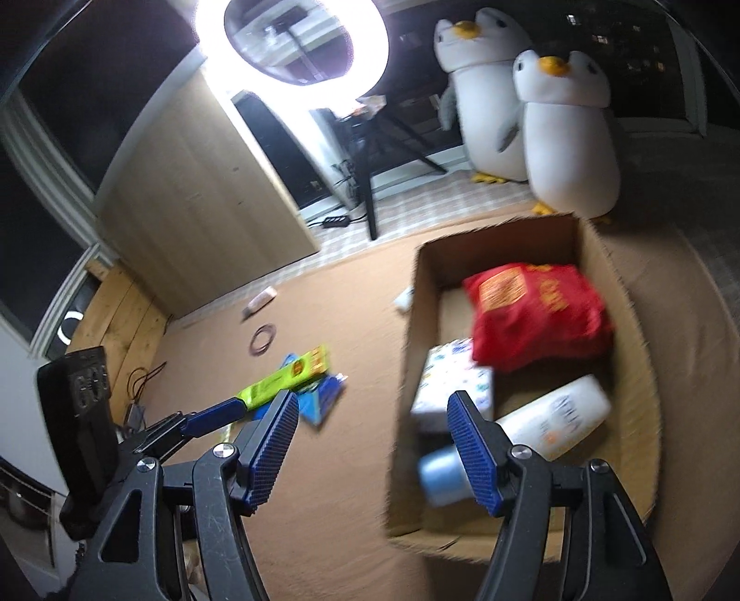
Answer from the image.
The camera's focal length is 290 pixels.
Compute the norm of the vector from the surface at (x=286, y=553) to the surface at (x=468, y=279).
34.7 cm
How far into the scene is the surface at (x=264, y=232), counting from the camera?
49.0 cm
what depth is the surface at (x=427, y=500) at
19.6 cm
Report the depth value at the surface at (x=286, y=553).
21.6 cm
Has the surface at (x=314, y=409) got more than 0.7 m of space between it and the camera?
No
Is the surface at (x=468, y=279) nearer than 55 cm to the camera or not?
Yes
